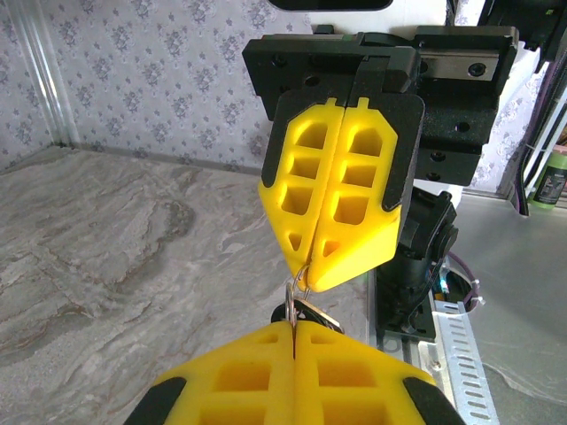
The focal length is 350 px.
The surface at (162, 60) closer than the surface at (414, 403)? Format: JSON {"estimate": false}
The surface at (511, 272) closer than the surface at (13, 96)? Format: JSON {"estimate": true}
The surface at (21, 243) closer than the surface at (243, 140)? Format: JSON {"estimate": true}
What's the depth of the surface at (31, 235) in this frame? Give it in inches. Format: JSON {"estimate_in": 20.5}
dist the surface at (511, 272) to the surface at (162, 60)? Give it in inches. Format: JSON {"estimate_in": 29.4}
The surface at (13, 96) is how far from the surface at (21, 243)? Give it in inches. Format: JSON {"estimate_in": 15.6}
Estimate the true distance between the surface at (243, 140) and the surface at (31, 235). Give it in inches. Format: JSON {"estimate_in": 17.0}
